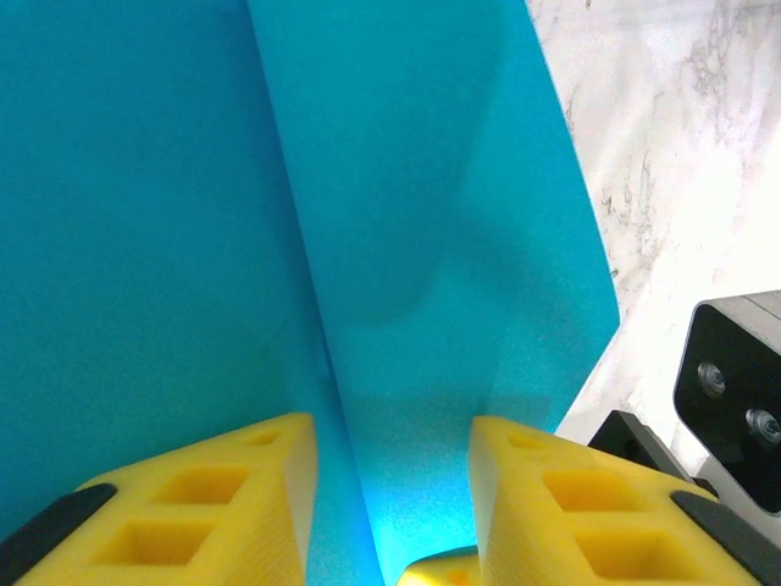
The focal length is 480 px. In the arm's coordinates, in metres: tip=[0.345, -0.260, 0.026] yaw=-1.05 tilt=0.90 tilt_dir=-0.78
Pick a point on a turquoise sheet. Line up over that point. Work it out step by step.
Turquoise sheet: pixel (343, 228)
Where the gripper would land: (371, 428)
Gap right in the picture: about -0.003 m
Gap up in the picture: about 0.042 m
Picture right, in the arm's axes = (cos(yaw), sin(yaw)) = (cos(-1.05), sin(-1.05)) = (0.498, -0.867)
Picture up, in the arm's axes = (-sin(yaw), cos(yaw)) = (0.867, 0.498)
Move = gap right * picture right + gap up * picture up = -0.003 * (0.498, -0.867) + 0.042 * (0.867, 0.498) = (0.035, 0.024) m
Target = tip + move = (0.345, -0.260) + (0.035, 0.024) = (0.380, -0.236) m
Length of the move = sqrt(0.035^2 + 0.024^2) = 0.042 m
Lined up before the move (within 0.02 m)? 0.042 >= 0.02, so no
